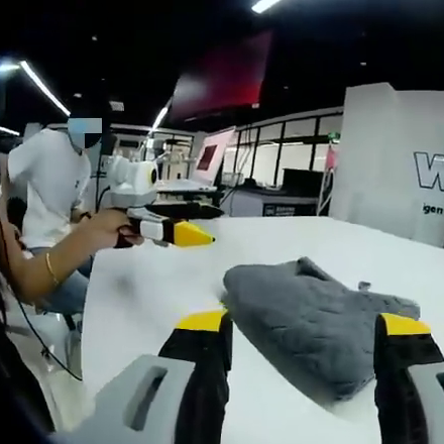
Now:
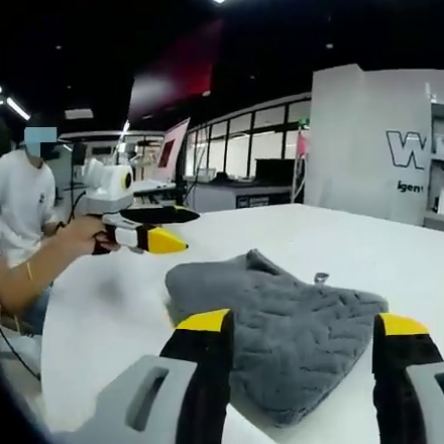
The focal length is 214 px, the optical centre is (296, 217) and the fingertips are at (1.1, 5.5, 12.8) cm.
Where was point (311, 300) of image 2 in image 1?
[358, 302]
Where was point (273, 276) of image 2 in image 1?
[323, 282]
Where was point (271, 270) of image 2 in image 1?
[321, 277]
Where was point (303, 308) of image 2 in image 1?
[352, 308]
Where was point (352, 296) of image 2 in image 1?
[393, 301]
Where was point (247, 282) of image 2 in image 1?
[302, 284]
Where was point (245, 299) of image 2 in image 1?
[302, 298]
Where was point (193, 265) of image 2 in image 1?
[251, 267]
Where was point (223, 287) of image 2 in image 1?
[280, 287]
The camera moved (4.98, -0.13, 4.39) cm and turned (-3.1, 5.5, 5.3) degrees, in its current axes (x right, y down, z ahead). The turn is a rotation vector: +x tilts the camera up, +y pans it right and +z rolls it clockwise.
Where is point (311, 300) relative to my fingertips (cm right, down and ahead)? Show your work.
In image 1: (358, 302)
Lens distortion: too large to triangulate
Depth by eye ≈ 23.4 cm
Right of the camera ≈ 1.8 cm
Down from the camera ≈ 9.5 cm
From the fingertips = (right, down, depth) − fingertips = (1.8, 9.5, 23.4) − (1.1, 5.5, 12.8) = (0.7, 4.0, 10.6) cm
If I closed now, would that point be between the fingertips? no
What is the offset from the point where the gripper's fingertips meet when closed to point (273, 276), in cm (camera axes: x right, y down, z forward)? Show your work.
In image 1: (323, 282)
Lens distortion: small
Without the rotation = (323, 282) rotated by (3.1, -5.5, -5.3) degrees = (307, 267)
Disparity in x = 307 − 273 = 34 px
Pixels from centre = 307 − 296 = 11 px
Depth = (focal length × move right − pixels from centre × move ahead) / disparity = (214 × 4.98 − 11 × 4.39) / 34 = (1065.72 − 48.29) / 34 = 1017.43 / 34 = 29.9 cm
Right of the camera ≈ -3.2 cm
Down from the camera ≈ 8.6 cm
From the fingertips = (right, down, depth) − fingertips = (-3.2, 8.6, 29.9) − (1.1, 5.5, 12.8) = (-4.3, 3.1, 17.1) cm
If I closed now, would that point be between the fingertips? no
